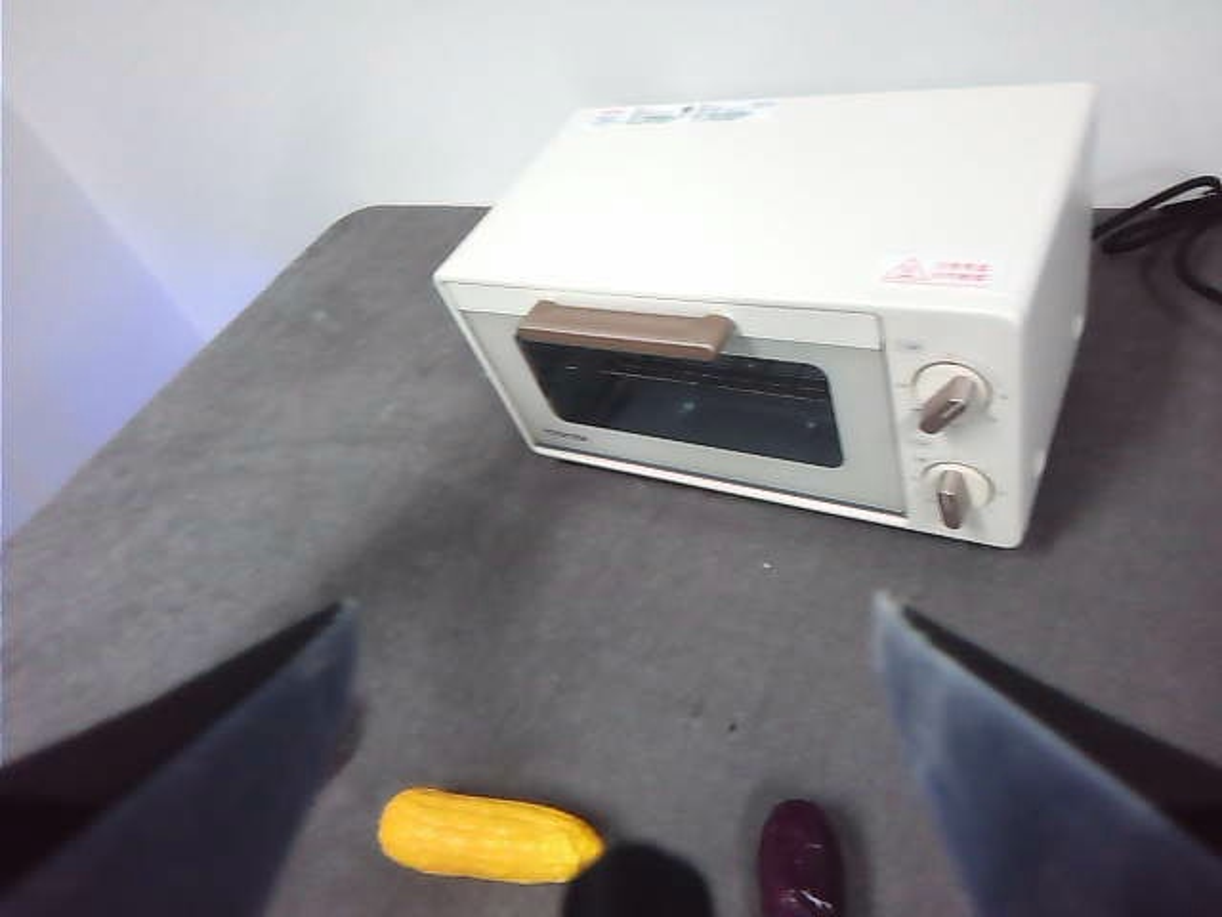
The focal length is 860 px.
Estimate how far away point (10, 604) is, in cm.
78.9
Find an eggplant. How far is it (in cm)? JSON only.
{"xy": [802, 860], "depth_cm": 41.5}
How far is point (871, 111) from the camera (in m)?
0.533
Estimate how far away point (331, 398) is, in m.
0.863
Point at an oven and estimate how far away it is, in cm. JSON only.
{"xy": [783, 306], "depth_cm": 44.2}
